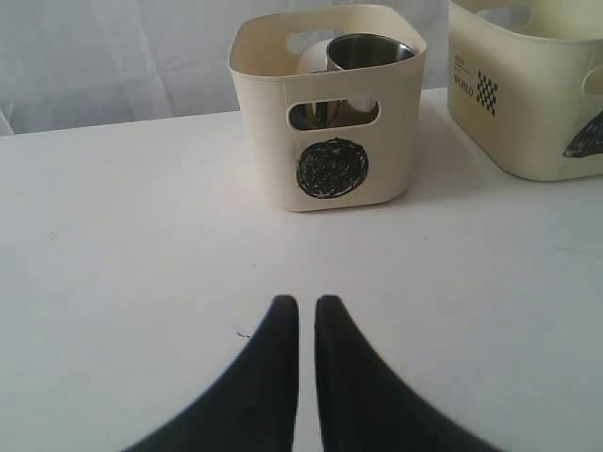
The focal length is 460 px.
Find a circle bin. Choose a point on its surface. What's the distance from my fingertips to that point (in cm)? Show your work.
Where the fingertips would meet: pixel (306, 328), depth: about 12.0 cm
Circle bin: pixel (264, 142), depth: about 40.8 cm
Forward = object depth - fingertip depth = 40.8 - 12.0 = 28.8 cm
Right of the fingertips: about -3.3 cm
Down from the fingertips: about -8.7 cm
Total distance = sqrt(forward^2 + right^2 + down^2) = sqrt(28.8^2 + (-3.3)^2 + (-8.7)^2) = 30.3 cm
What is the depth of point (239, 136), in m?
0.64
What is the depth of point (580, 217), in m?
0.43
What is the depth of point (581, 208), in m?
0.44
